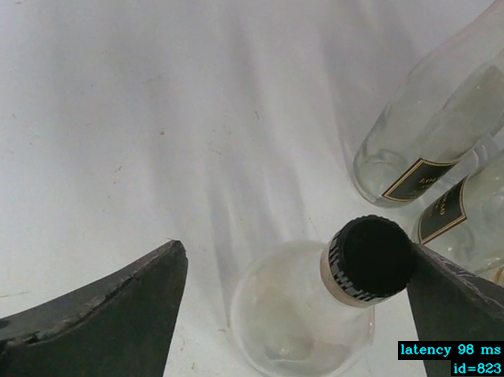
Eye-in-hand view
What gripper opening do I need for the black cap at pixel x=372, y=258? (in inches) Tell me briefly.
1.2 inches, roughly.
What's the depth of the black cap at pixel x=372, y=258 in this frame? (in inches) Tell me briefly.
It's roughly 5.2 inches from the lens.
